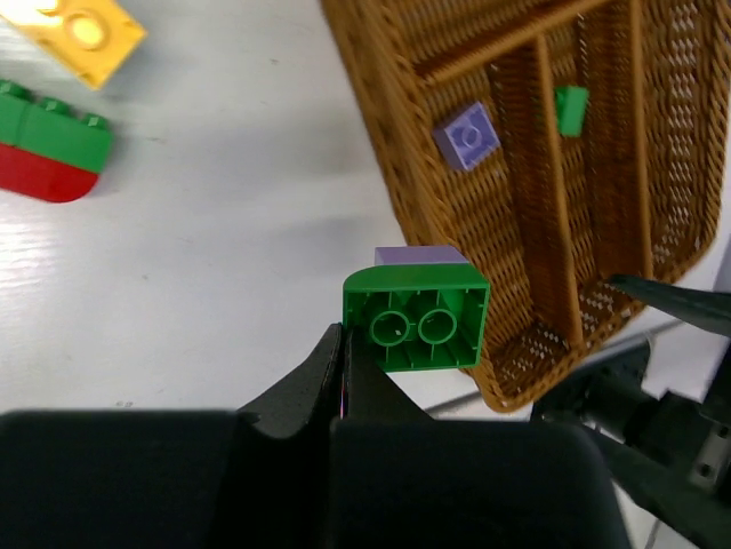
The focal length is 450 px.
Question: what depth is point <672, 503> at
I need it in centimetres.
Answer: 16.6 centimetres

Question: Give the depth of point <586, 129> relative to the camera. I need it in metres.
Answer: 0.364 metres

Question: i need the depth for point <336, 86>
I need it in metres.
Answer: 0.269 metres

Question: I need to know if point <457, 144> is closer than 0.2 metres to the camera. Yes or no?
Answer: No

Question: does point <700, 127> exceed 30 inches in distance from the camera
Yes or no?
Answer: No

